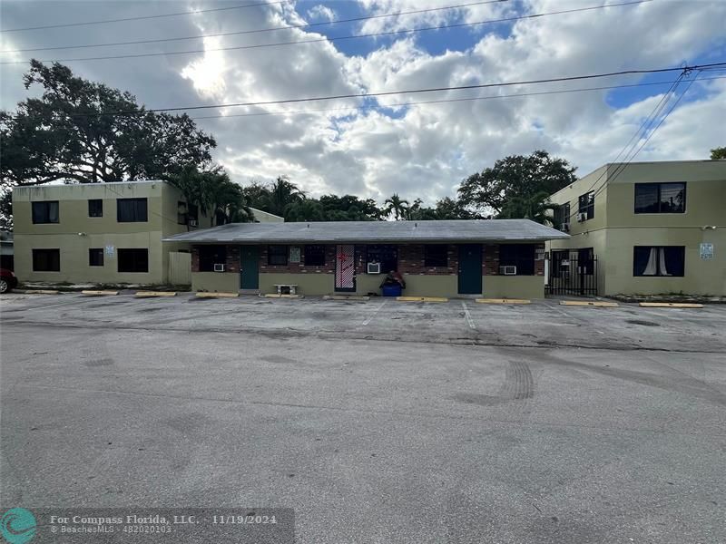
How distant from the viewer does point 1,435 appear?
12.5 feet

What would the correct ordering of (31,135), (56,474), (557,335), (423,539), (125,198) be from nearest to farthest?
(423,539)
(56,474)
(557,335)
(125,198)
(31,135)

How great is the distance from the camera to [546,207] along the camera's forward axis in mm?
23234

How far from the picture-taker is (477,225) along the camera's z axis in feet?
64.6

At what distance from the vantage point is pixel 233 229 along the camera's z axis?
20.9 m

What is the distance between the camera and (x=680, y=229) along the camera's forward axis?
17.5m

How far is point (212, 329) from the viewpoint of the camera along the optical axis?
10039 millimetres

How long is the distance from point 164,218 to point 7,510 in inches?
880

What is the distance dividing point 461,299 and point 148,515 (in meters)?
15.4

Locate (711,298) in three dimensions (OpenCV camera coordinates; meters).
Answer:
(14.98, 1.15, 16.72)

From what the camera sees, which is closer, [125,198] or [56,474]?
[56,474]

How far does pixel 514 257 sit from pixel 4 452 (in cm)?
1708

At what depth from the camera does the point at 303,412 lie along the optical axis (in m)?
4.45

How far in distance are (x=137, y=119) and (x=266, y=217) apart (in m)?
16.2

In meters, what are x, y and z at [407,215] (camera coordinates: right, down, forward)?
(3.83, -4.93, 33.84)

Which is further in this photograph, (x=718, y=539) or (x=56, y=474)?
(x=56, y=474)

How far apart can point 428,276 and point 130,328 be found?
1188cm

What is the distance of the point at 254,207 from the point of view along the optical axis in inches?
1391

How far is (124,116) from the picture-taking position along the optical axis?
33.5m

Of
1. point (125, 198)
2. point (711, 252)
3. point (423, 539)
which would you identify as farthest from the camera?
point (125, 198)

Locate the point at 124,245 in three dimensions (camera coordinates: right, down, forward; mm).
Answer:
(-14041, -1578, 22953)

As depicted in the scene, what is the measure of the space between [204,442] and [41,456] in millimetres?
1337

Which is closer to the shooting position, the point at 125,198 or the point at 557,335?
the point at 557,335
